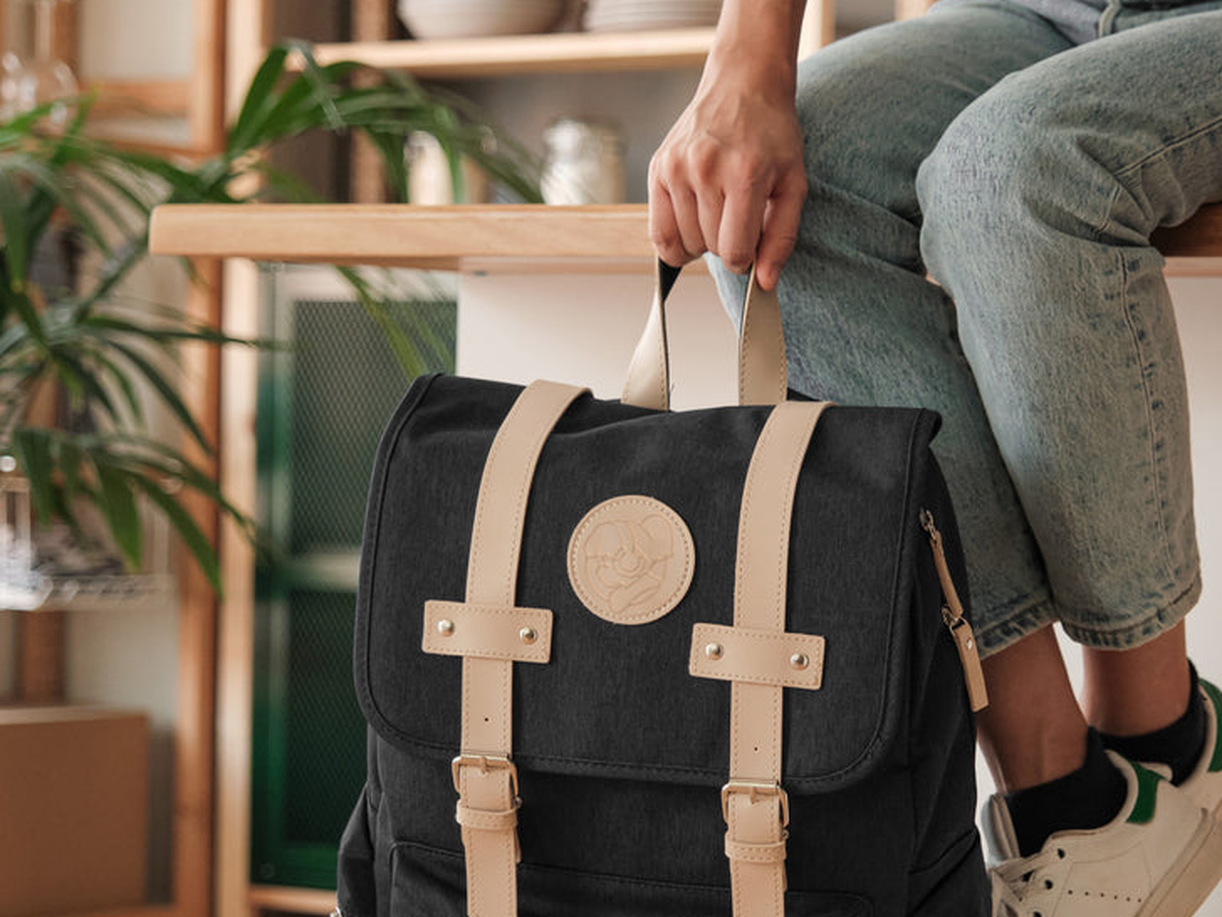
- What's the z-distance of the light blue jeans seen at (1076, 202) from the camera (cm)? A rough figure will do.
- Around 181 centimeters.
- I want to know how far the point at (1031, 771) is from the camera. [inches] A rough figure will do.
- Around 76 inches.
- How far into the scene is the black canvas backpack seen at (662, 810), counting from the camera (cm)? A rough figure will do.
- Around 179 centimeters.
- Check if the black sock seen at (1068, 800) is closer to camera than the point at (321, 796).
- Yes.
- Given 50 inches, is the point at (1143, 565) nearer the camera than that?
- No.
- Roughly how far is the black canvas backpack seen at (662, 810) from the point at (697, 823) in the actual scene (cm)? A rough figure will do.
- Around 2 centimeters.
